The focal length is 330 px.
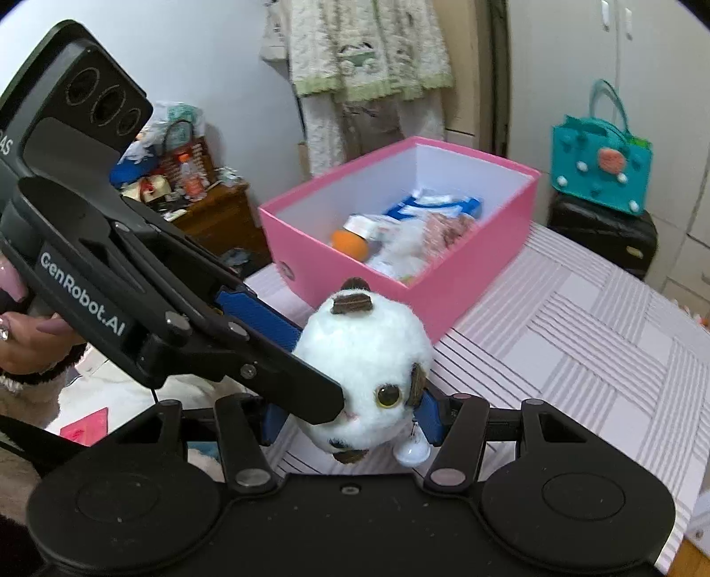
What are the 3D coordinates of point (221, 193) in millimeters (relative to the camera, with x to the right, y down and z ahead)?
(-433, -395, 1018)

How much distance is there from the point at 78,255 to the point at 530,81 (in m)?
1.12

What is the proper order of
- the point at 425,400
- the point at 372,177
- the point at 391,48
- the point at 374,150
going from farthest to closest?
the point at 374,150 → the point at 391,48 → the point at 372,177 → the point at 425,400

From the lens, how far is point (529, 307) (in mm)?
334

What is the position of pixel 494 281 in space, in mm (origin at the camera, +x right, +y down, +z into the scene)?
(173, -34, 367)

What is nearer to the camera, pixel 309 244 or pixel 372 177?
pixel 309 244

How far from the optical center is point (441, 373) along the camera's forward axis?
29.4 centimetres

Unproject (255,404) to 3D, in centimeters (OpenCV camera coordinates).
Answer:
(-3.3, 3.4, 11.2)

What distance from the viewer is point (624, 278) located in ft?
1.12

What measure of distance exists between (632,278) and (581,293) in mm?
116

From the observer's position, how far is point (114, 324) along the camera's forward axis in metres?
0.07

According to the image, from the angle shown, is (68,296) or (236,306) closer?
(68,296)

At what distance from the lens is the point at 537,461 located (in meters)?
0.06

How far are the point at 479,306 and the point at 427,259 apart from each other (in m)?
0.08

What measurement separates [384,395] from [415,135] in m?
1.26

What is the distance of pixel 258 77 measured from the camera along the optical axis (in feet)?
3.81

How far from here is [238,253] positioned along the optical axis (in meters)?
1.09

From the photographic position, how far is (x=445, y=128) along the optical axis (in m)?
1.14

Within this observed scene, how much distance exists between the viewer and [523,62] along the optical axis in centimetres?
68.0

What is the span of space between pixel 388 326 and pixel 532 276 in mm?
326

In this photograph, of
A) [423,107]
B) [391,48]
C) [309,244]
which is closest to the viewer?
[309,244]

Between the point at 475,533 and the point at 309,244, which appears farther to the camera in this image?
the point at 309,244

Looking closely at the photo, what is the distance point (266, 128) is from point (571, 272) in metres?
1.42
